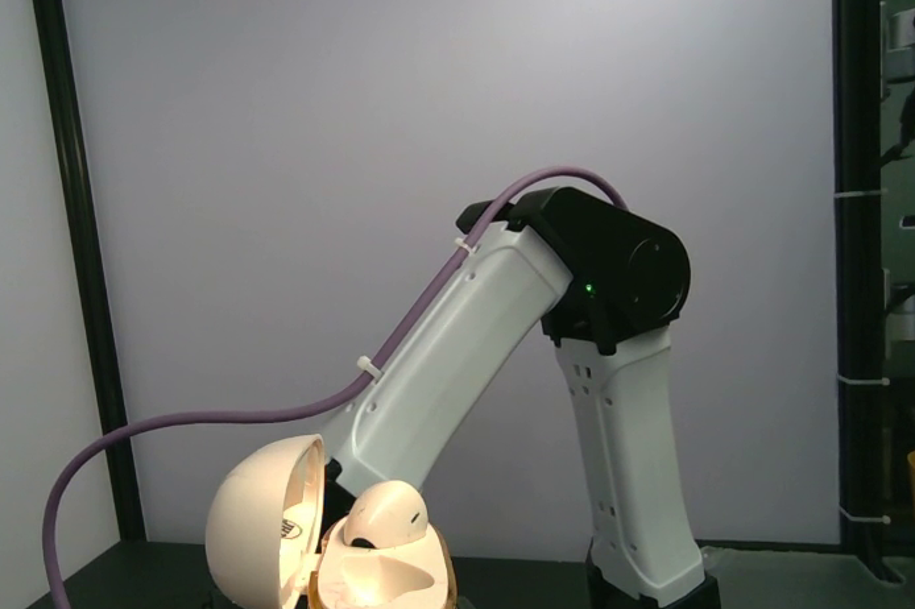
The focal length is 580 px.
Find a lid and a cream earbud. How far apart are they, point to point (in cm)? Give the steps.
Lid: at (268, 504), depth ~ 26.2 cm
Cream earbud: at (388, 520), depth ~ 27.4 cm
Gap across the image ~ 5.6 cm
Depth gap = 27.4 - 26.2 = 1.2 cm
Total distance = sqrt(gap across the image**2 + depth gap**2) = sqrt(5.6**2 + 1.2**2) = 5.7 cm
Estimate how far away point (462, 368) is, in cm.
31.6
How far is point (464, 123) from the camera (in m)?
0.734
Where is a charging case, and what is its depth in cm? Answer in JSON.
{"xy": [372, 588], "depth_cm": 25.9}
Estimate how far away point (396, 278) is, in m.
0.784
